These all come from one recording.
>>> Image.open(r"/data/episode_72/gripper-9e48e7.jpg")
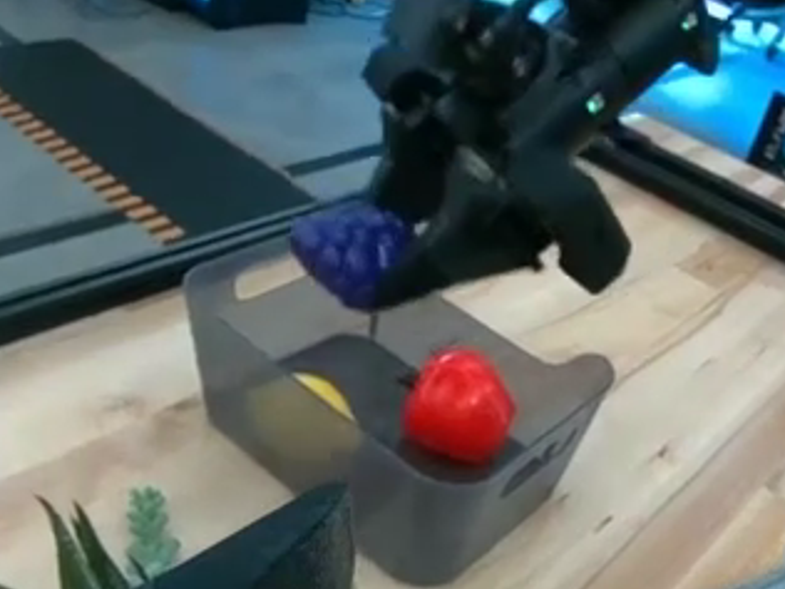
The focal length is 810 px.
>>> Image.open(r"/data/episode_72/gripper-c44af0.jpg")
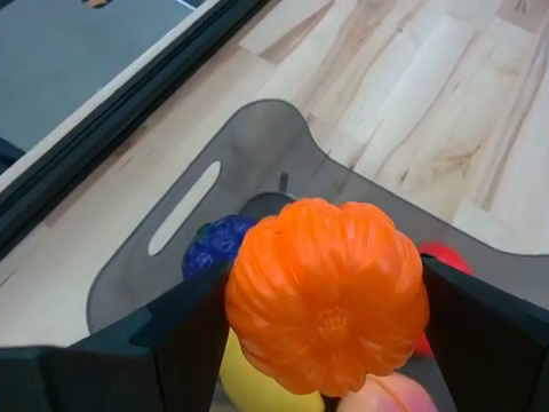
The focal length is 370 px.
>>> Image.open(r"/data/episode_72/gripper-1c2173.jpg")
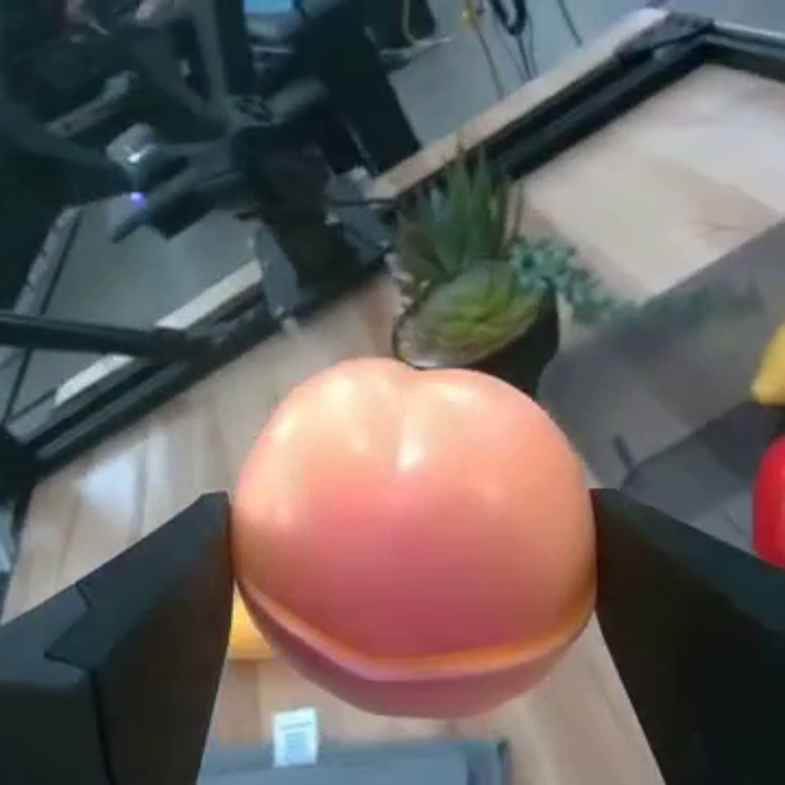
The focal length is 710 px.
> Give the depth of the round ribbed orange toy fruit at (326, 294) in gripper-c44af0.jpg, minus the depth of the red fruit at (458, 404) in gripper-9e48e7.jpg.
-342 mm
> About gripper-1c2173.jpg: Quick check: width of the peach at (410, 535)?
~48 mm
